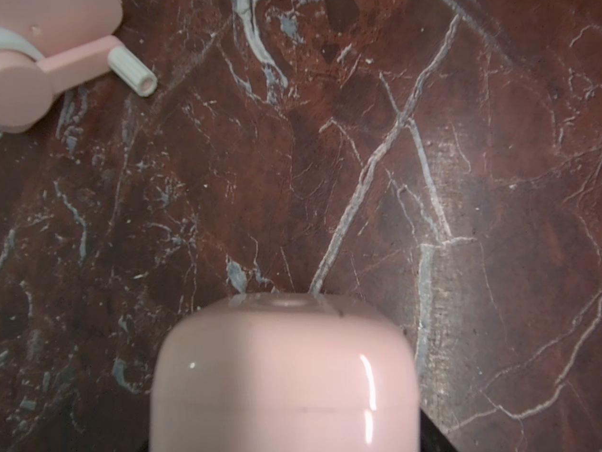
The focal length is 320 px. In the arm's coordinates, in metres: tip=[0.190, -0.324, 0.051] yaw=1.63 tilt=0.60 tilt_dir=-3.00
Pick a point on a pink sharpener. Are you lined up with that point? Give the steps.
Pink sharpener: at (283, 419)
Spot straight below the gripper: (295, 413)
Offset right in the image ~ 0.000 m
Offset up in the image ~ 0.013 m
Image right, in the arm's axes = (cos(yaw), sin(yaw)) = (cos(1.63), sin(1.63)) = (-0.059, 0.998)
Image up, in the arm's axes = (-sin(yaw), cos(yaw)) = (-0.998, -0.059)
Move = offset right * image right + offset up * image up = 0.000 * (-0.059, 0.998) + 0.013 * (-0.998, -0.059) = (-0.013, -0.001) m
Goal = tip + move = (0.190, -0.324) + (-0.013, -0.001) = (0.177, -0.325) m
Length of the move = sqrt((-0.013)**2 + (-0.001)**2) = 0.013 m
Lined up (within 0.02 m)? 0.013 < 0.02, so yes
